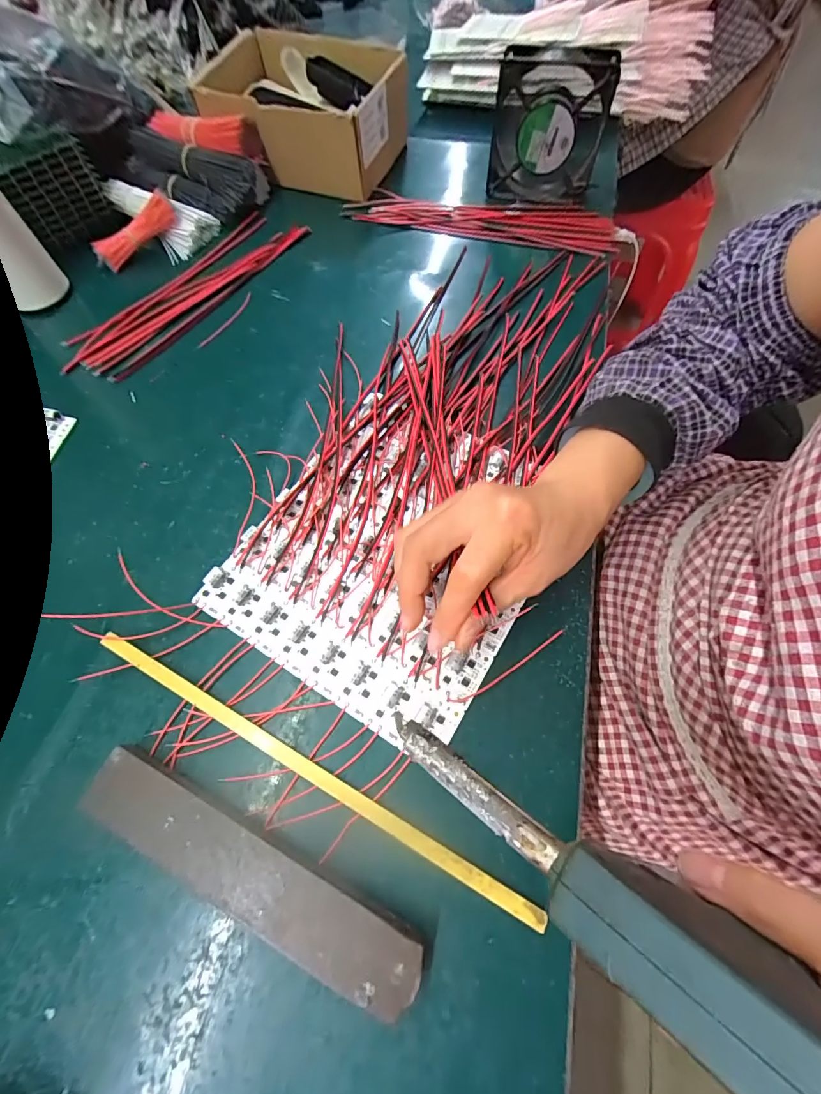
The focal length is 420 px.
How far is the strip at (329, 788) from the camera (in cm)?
25.1
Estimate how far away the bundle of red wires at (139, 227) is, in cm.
46.4
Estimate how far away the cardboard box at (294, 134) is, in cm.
53.7
